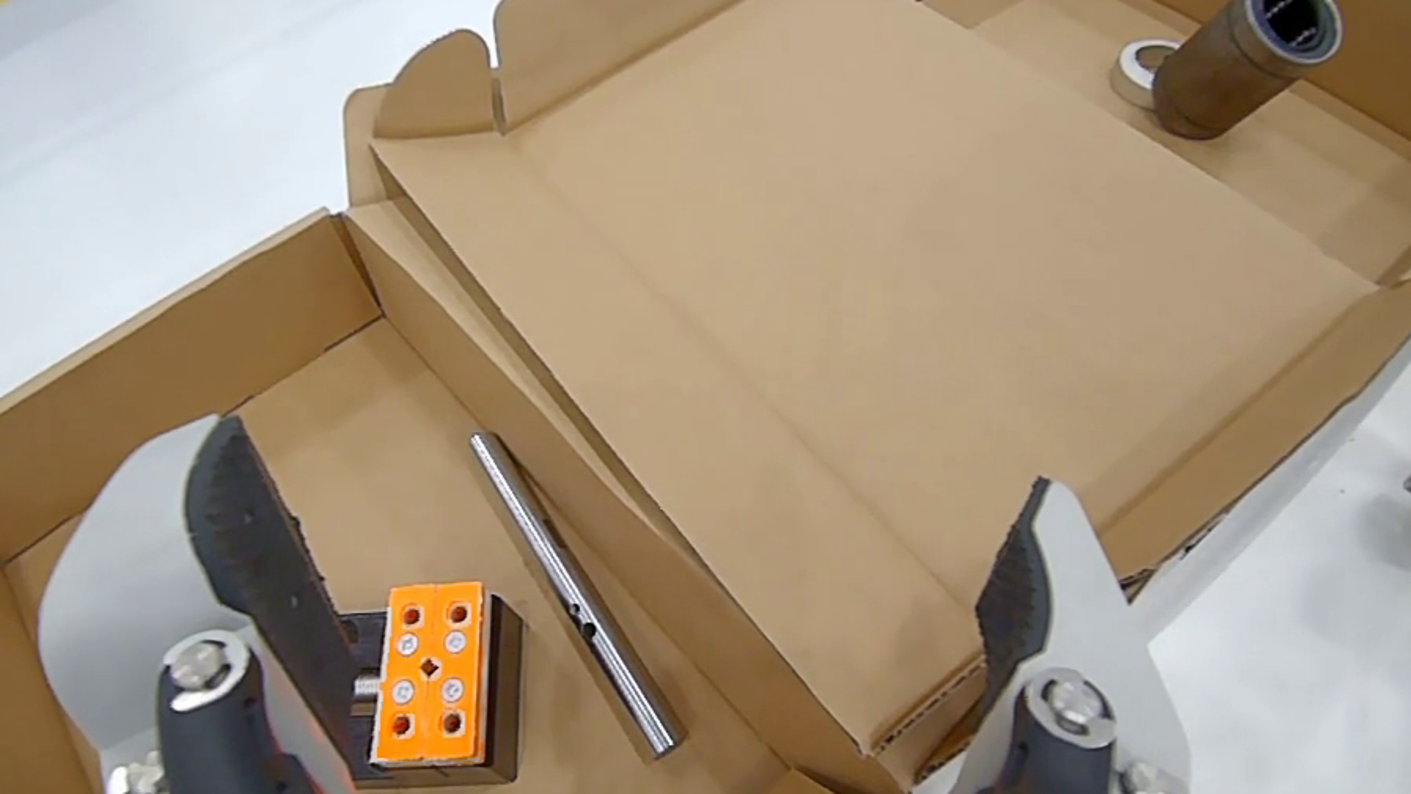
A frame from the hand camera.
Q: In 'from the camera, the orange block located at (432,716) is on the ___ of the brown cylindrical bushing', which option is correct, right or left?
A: left
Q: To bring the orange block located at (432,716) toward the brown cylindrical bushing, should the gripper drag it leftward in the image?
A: no
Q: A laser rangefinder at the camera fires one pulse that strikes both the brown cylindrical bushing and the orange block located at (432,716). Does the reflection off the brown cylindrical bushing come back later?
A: yes
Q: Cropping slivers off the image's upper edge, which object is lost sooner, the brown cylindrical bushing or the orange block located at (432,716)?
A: the brown cylindrical bushing
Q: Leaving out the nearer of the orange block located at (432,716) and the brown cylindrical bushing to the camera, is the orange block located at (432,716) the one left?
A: no
